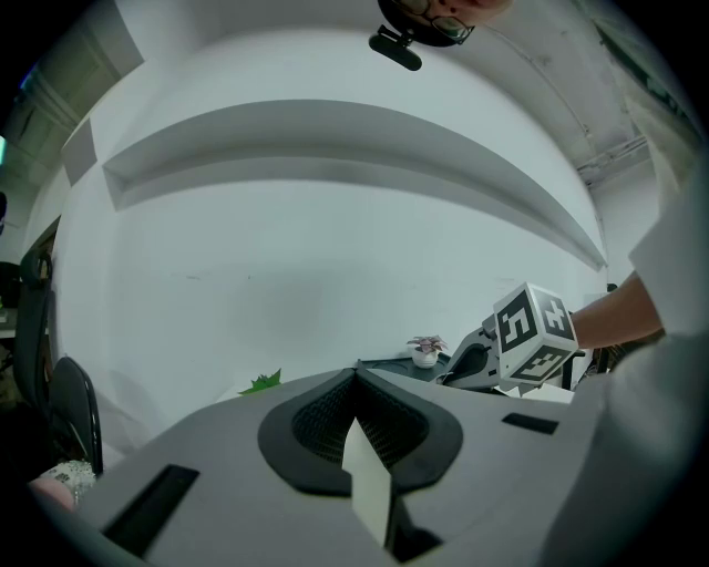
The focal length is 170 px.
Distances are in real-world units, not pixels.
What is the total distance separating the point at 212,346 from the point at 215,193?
0.445 metres

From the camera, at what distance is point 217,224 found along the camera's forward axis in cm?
38.1

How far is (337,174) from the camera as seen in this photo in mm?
450

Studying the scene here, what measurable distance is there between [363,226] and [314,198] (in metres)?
0.161

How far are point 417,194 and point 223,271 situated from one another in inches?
24.43

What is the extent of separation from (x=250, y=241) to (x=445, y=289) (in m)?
0.575

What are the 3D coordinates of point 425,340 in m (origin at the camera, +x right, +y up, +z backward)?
(0.173, -0.136, -0.371)

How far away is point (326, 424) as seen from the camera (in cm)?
7.0

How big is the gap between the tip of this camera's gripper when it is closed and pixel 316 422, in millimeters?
54

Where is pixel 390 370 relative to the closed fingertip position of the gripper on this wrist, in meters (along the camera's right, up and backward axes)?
(0.080, -0.154, -0.258)

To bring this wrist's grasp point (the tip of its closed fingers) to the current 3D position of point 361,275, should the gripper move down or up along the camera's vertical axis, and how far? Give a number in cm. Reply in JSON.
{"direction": "up", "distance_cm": 7.6}

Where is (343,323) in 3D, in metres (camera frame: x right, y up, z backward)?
(-0.024, -0.102, -0.416)

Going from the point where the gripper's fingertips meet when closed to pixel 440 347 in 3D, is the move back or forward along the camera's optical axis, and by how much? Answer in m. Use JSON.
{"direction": "forward", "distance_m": 0.240}

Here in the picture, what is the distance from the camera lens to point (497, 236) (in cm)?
54.5

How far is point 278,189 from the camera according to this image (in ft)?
1.371

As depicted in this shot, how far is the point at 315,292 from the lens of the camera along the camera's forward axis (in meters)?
0.411

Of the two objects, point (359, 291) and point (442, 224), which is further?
point (442, 224)

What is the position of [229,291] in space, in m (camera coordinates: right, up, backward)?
(-0.319, -0.021, -0.375)

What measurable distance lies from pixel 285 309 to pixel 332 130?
1.759 feet

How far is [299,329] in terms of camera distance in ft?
1.302

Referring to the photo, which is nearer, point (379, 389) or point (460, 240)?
point (379, 389)

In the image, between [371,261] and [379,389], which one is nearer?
[379,389]

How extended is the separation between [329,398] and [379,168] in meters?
0.596

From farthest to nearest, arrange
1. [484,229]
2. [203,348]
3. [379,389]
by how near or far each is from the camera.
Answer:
[484,229], [203,348], [379,389]

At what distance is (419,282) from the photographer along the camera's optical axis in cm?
46.2

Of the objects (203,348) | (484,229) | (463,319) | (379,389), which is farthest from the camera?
(484,229)

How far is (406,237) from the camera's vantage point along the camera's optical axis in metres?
0.467
